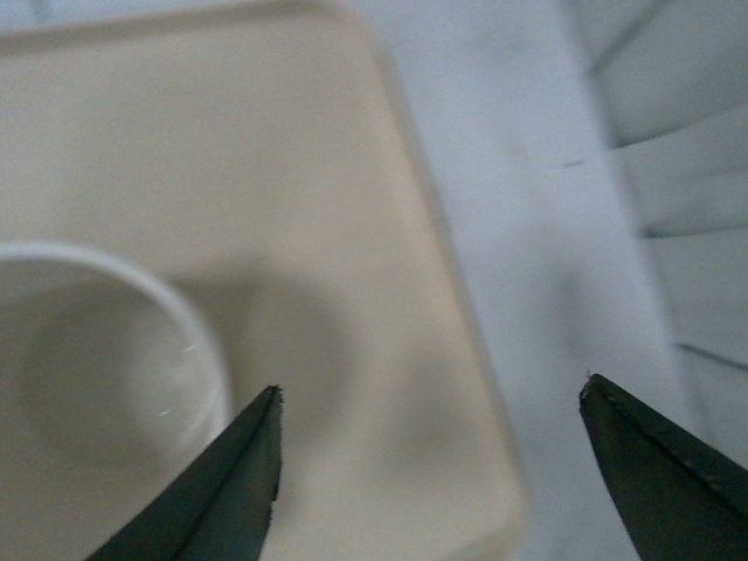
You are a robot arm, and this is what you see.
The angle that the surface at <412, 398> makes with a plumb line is 89 degrees.
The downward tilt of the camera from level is 75 degrees.
